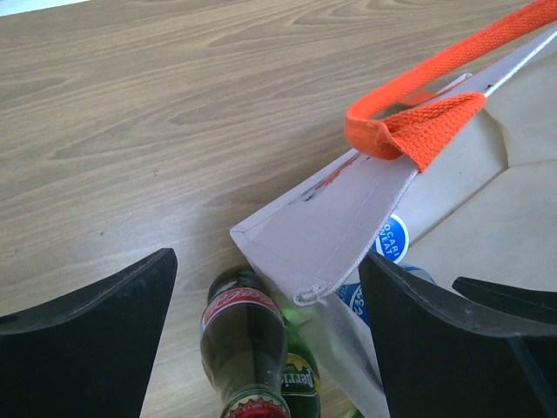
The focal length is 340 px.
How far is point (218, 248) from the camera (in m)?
0.359
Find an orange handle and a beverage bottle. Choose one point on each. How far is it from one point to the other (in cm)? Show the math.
Orange handle: at (416, 132), depth ≈ 12.0 cm
Beverage bottle: at (242, 326), depth ≈ 19.6 cm
Offset across the image ≈ 11.7 cm
Depth offset = 19.6 − 12.0 = 7.6 cm
Distance = √(offset across the image² + depth offset²) = √(11.7² + 7.6²) = 14.0 cm
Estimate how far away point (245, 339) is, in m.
0.185
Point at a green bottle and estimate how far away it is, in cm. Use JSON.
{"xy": [300, 387], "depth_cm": 23.6}
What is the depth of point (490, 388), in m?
0.059
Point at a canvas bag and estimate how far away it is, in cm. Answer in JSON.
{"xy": [479, 212], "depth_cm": 37.4}
